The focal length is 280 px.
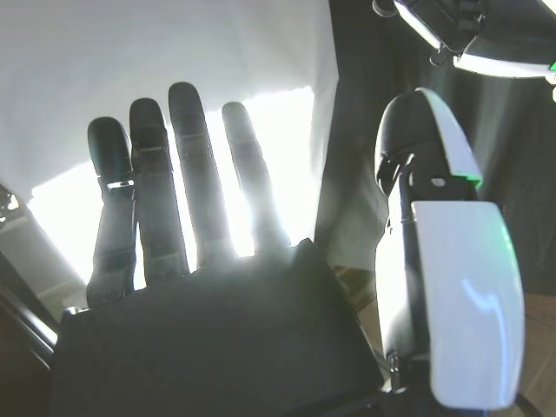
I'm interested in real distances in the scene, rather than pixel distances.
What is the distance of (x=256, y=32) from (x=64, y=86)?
256mm

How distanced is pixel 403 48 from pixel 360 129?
19.1 centimetres

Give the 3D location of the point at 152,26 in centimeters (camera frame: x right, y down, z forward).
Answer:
(-14.8, -23.1, 30.9)

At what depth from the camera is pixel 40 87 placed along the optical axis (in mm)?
265

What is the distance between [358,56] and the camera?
0.544m

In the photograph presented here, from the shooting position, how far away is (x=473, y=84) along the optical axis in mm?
634

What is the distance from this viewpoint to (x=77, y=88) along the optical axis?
0.931 ft

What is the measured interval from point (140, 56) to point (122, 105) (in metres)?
0.062

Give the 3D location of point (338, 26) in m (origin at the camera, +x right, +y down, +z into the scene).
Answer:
(0.105, -0.354, 0.481)

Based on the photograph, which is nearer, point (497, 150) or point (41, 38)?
point (41, 38)

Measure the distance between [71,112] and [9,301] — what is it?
35.0 cm

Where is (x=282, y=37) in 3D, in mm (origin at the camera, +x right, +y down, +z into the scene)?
(5, -283, 411)

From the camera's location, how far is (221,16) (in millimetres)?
350

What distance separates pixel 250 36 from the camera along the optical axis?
38.2 centimetres

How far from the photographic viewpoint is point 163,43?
322 millimetres

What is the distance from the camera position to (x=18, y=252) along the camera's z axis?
305mm

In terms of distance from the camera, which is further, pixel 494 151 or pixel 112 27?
pixel 494 151

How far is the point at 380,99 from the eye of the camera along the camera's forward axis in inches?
24.37

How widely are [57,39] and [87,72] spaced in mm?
38

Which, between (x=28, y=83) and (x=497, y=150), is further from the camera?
(x=497, y=150)

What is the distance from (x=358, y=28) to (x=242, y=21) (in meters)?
0.265
